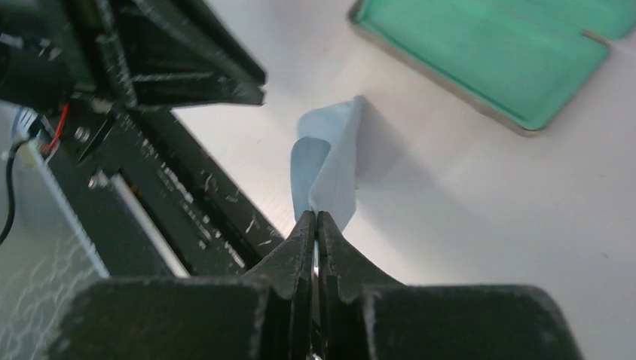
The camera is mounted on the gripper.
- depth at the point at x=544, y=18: 8.2 in
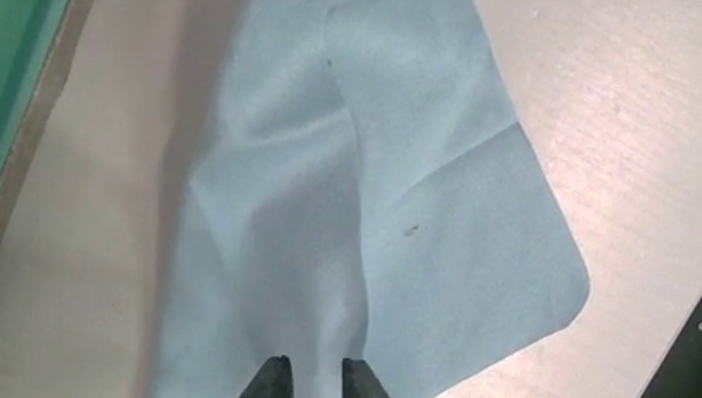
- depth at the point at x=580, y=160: 7.4 in
